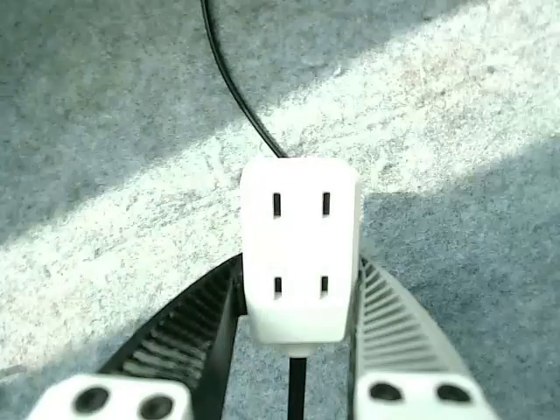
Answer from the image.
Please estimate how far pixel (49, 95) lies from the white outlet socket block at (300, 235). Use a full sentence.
The real-world distance between pixel (49, 95) and the white outlet socket block at (300, 235) is approximately 163 mm.
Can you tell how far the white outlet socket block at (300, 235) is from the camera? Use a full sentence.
Along the camera's viewing axis, the white outlet socket block at (300, 235) is 106 mm out.
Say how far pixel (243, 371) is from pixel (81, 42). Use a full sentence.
Pixel (243, 371) and pixel (81, 42) sit about 190 mm from each other.
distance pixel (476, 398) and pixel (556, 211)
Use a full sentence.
From pixel (476, 398) to pixel (556, 211) it is 166 mm.
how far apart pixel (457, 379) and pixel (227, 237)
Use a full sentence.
The 3D distance between pixel (457, 379) and pixel (227, 237) comes to 145 mm.
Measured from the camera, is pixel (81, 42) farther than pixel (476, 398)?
yes
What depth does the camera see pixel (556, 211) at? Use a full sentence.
The camera sees pixel (556, 211) at a depth of 197 mm.
